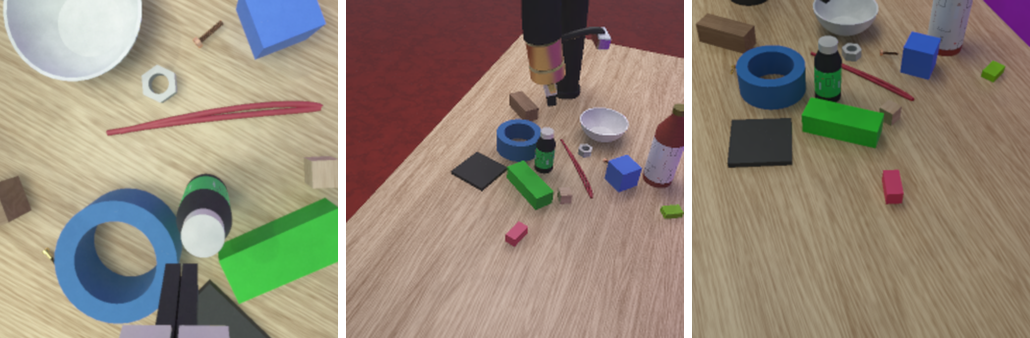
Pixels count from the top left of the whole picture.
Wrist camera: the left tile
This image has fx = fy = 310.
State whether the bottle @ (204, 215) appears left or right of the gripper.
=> Right.
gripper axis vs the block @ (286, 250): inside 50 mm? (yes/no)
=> No.
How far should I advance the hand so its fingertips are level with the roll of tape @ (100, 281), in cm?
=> 13.1 cm.
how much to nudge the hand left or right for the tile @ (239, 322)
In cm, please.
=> Right by 4.8 cm.
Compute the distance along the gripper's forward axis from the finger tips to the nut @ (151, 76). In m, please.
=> 0.183 m.
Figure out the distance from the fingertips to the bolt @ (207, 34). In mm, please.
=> 229 mm.
